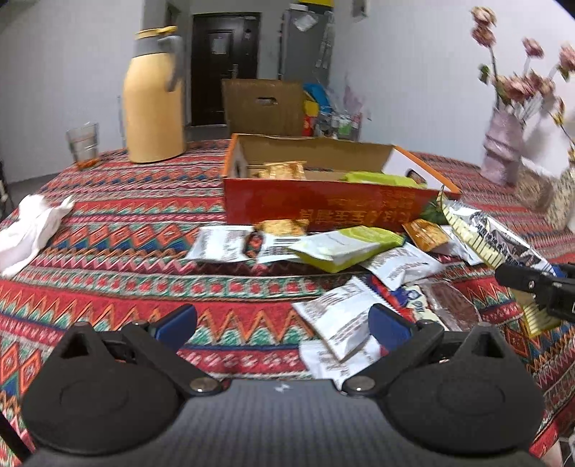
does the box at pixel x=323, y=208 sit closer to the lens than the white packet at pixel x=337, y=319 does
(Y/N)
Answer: N
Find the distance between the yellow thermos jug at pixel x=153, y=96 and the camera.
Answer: Approx. 454 millimeters
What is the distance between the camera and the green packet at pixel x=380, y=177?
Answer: Approx. 398 millimeters
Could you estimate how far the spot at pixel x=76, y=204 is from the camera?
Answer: Approx. 364 millimeters
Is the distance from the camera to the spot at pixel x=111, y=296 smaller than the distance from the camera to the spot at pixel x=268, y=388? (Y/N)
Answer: N
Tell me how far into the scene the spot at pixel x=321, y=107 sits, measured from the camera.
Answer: Approx. 2468 millimeters
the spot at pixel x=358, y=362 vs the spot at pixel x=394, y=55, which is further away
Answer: The spot at pixel x=394, y=55
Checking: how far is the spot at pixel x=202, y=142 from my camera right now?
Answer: Approx. 662 millimeters
